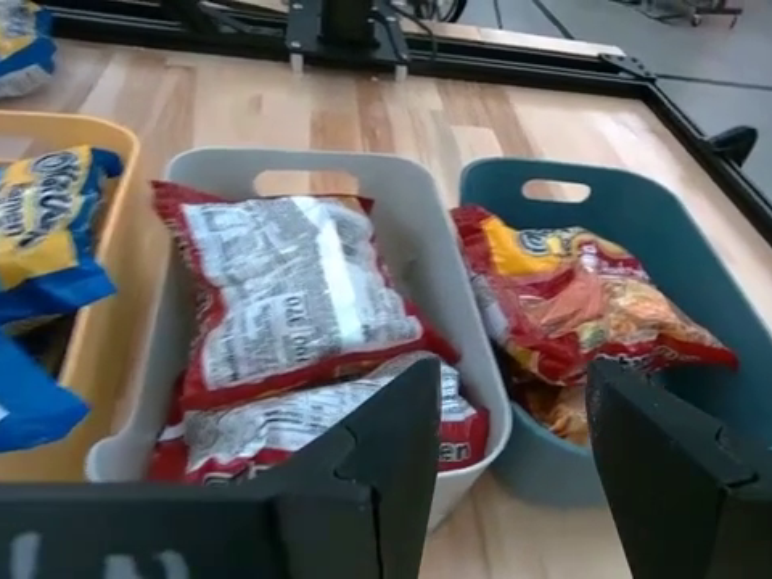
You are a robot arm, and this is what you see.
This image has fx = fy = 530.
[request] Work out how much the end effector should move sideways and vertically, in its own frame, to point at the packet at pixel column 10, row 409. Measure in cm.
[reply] 14.8 cm left and 3.2 cm down.
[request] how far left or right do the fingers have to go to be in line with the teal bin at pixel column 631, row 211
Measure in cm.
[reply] 10.4 cm right.
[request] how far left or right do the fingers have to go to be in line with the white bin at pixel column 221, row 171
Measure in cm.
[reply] 15.0 cm left.
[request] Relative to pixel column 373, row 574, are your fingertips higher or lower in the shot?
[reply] Higher.
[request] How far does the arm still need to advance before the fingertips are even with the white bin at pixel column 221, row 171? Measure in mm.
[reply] Approximately 205 mm.
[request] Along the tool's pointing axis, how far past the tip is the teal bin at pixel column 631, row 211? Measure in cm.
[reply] Approximately 27.1 cm.
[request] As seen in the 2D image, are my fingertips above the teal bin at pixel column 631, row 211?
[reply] No.
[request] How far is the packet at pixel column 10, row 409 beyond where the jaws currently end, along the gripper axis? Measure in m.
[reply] Approximately 0.039 m.
